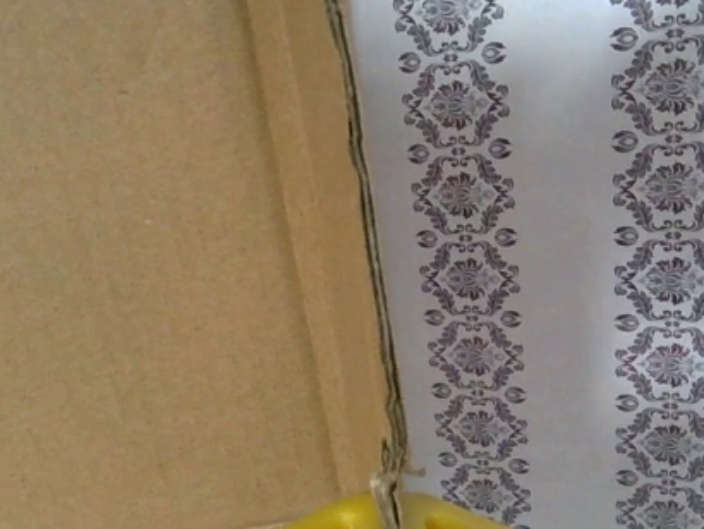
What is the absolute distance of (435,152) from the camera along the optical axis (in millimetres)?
454

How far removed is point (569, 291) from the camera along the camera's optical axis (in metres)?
0.447

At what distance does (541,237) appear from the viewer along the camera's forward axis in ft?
1.458

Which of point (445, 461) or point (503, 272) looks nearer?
point (503, 272)

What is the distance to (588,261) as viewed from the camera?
437mm

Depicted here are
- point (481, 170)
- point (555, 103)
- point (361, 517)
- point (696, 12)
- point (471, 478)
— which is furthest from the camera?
point (471, 478)

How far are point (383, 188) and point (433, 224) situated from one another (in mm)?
43

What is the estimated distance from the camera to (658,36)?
383 mm

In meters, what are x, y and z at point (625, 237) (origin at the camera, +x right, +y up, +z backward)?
(0.175, 0.017, -0.423)

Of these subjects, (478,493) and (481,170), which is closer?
(481,170)

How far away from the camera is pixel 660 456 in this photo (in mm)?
456

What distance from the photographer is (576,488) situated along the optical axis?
0.488 meters

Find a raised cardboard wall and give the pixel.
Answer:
(55, 200)

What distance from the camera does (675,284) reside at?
41.9cm

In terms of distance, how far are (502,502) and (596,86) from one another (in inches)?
12.41

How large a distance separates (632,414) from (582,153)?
7.23 inches

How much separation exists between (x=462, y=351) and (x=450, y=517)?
41.7 centimetres

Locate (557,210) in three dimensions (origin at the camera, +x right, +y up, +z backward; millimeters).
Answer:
(134, 35, -435)
